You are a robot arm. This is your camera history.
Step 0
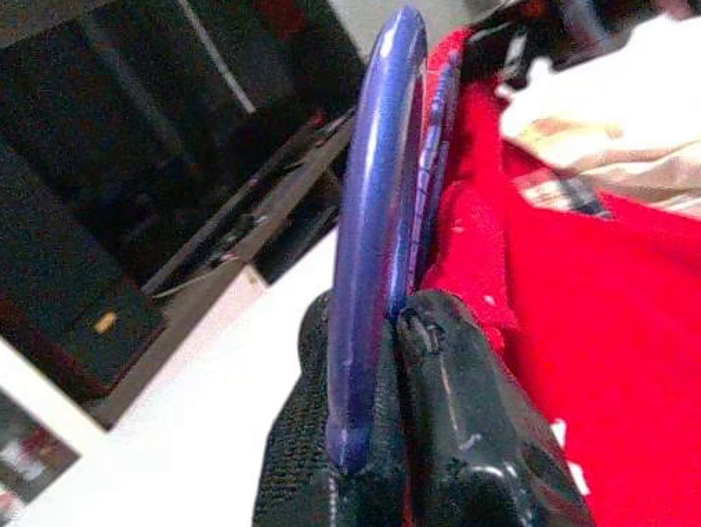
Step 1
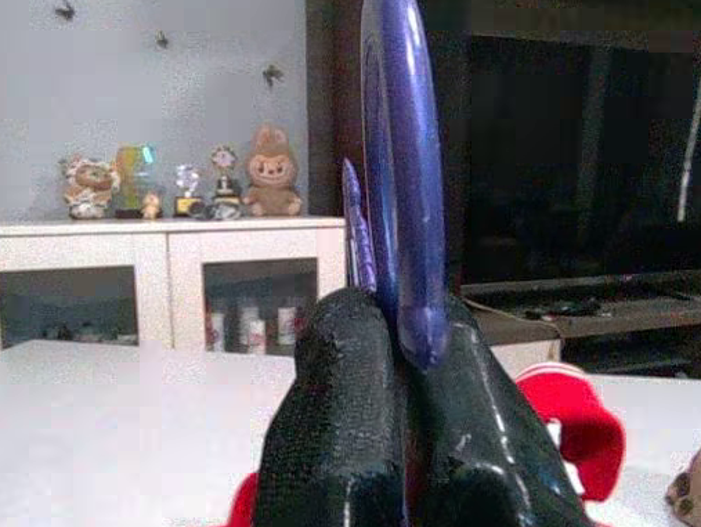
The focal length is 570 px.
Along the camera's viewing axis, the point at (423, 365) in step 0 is 2.8 inches out.
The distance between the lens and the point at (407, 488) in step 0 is 2.6 inches.
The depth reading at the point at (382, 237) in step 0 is 2.4 inches.
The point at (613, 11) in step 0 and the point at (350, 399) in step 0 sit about 11.2 inches from each other.
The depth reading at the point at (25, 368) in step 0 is 40.5 inches.
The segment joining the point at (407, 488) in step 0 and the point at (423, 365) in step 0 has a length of 0.6 inches.
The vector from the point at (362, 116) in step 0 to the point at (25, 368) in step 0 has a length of 45.6 inches.
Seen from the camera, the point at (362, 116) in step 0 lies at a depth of 2.6 inches.
